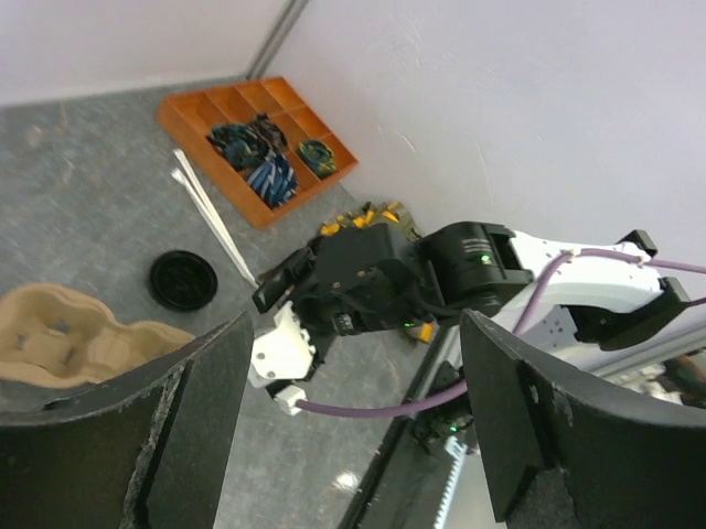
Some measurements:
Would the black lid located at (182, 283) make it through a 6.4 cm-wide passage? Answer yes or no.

no

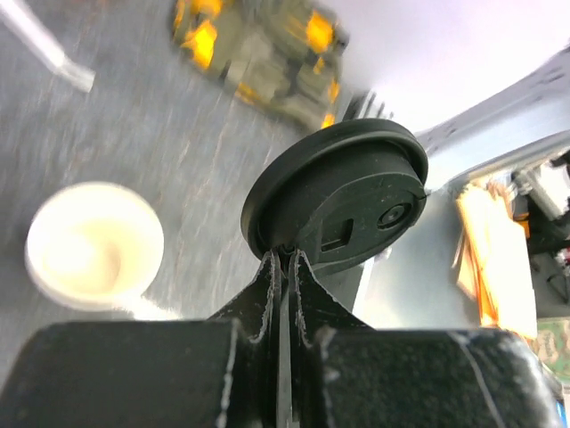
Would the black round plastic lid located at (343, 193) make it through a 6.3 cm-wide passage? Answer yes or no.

no

